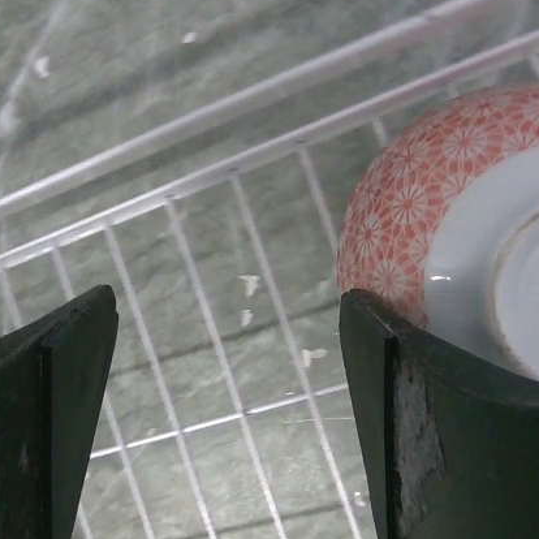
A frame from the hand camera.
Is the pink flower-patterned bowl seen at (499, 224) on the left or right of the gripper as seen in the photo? Right
